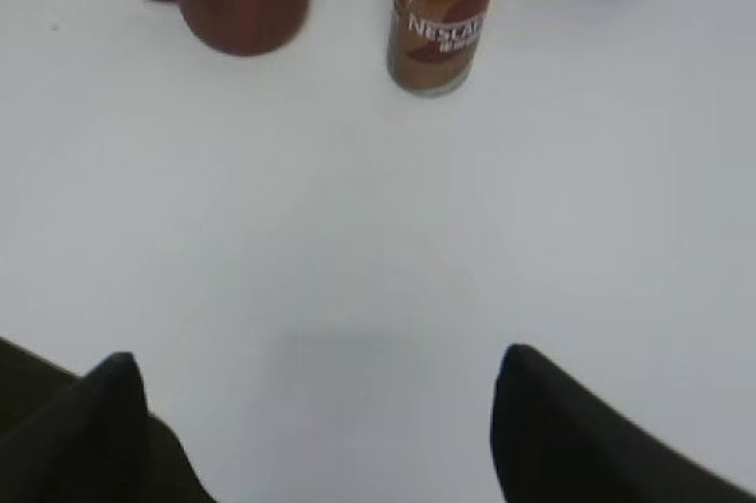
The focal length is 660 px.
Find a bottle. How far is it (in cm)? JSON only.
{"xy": [441, 0], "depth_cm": 36.1}
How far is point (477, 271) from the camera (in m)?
0.371
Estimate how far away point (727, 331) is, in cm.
35.6
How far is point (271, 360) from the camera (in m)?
0.347
